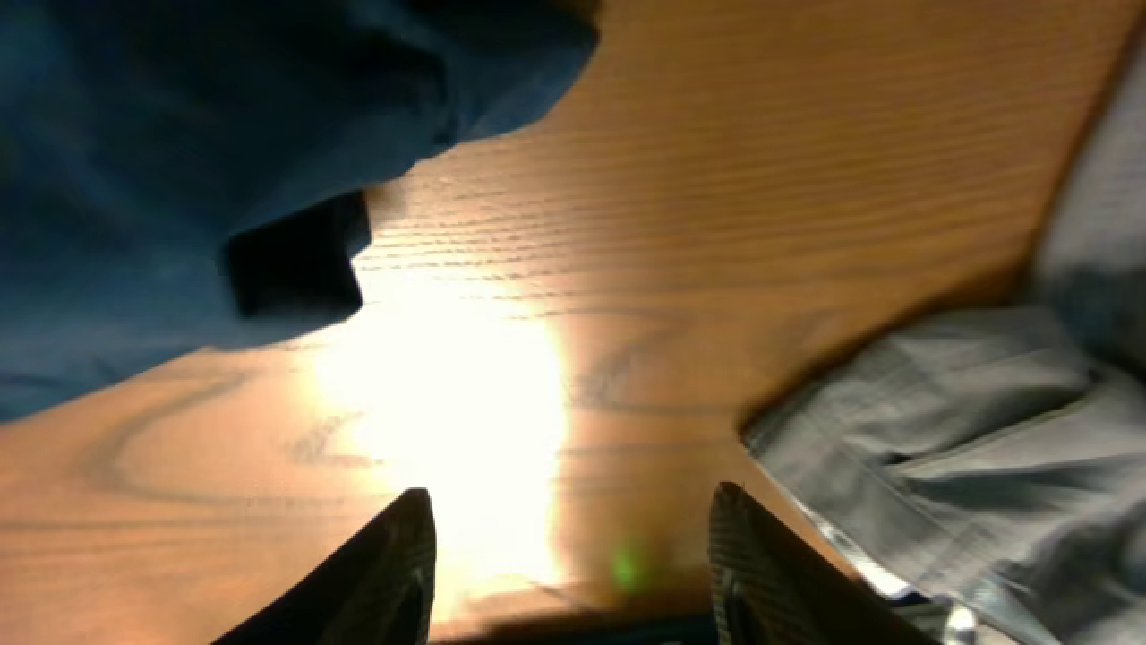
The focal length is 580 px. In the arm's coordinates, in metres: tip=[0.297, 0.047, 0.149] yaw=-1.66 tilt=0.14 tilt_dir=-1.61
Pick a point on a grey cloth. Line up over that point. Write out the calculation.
Grey cloth: at (957, 448)
Where the gripper would land: (517, 244)
Gap right in the picture ≈ 0.213 m
Gap up in the picture ≈ -0.104 m
Picture right, in the arm's axes = (cos(yaw), sin(yaw)) = (cos(-1.66), sin(-1.66)) = (-0.089, -0.996)
Picture up, in the arm's axes = (-sin(yaw), cos(yaw)) = (0.996, -0.089)
Move = gap right × picture right + gap up × picture up = 0.213 × (-0.089, -0.996) + (-0.104) × (0.996, -0.089) = (-0.123, -0.203) m
Target = tip + move = (0.297, 0.047) + (-0.123, -0.203) = (0.174, -0.156) m
Distance to move = √((-0.123)² + (-0.203)²) = 0.237 m
Lined up before the move (within 0.02 m)? 0.237 ≥ 0.02, so no
